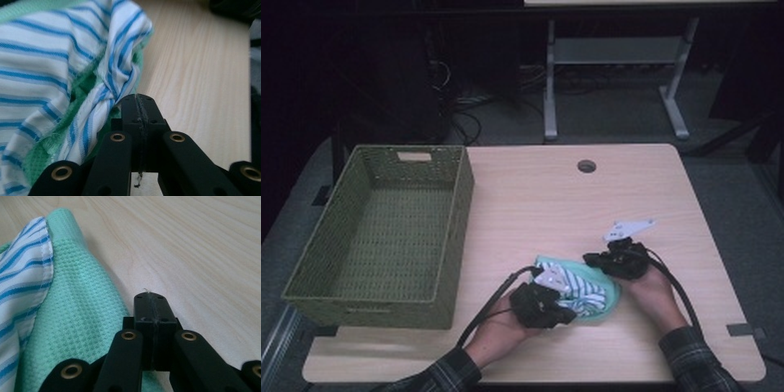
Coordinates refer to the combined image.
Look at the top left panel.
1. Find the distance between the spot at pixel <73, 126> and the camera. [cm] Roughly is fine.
9
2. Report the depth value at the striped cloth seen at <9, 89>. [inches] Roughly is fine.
4
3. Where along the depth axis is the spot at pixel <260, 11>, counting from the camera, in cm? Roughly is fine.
20
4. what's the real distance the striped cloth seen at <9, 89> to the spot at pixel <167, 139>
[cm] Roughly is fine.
8
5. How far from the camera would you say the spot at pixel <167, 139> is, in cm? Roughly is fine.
7
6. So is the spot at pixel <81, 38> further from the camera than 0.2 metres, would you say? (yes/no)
No
